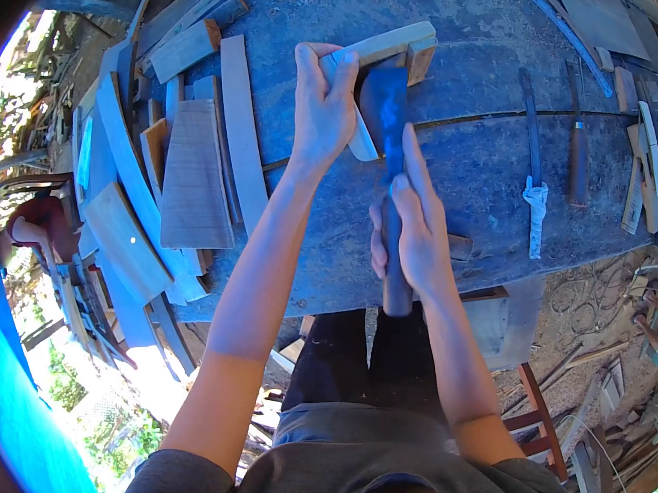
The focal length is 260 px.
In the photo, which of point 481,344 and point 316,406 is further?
point 481,344

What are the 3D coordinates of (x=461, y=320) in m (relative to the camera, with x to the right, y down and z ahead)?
(0.131, 0.075, 0.233)

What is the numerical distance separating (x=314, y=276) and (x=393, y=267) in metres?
0.216

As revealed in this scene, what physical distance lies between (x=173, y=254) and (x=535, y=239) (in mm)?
643

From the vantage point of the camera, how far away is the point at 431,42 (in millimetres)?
185

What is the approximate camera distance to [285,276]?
0.253m

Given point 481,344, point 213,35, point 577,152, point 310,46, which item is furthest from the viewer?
point 481,344

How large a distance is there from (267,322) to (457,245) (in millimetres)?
277

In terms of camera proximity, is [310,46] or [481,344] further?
[481,344]

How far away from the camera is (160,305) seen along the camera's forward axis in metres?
0.553

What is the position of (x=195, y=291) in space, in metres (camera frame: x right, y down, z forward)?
(-0.270, 0.089, 0.475)

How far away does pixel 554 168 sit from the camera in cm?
28.6

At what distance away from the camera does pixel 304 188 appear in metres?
0.232

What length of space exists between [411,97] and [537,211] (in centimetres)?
25.7

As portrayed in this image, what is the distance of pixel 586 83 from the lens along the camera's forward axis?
0.210 metres

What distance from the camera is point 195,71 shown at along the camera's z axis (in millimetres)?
380

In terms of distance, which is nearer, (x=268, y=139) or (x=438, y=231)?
(x=438, y=231)

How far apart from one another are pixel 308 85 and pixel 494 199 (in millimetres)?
305

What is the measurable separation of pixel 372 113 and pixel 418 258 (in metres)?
0.149

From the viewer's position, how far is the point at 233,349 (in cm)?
23.3

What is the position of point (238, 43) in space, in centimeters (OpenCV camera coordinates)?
(-16.8, -35.0, 33.7)

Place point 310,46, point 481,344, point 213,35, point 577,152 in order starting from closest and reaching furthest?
point 310,46 < point 577,152 < point 213,35 < point 481,344

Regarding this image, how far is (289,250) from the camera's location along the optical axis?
247mm
